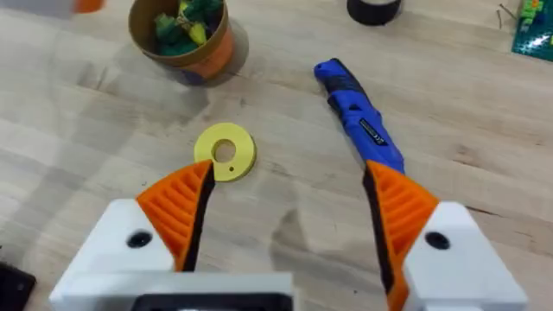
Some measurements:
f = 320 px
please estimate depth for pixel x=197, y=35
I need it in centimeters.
44.9cm.
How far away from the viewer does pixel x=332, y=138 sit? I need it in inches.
18.6in.
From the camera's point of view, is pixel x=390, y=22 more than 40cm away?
Yes.
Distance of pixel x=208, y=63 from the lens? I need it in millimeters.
457mm.
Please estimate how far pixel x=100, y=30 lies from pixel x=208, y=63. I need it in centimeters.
25.5cm.
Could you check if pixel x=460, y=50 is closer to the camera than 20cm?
No.
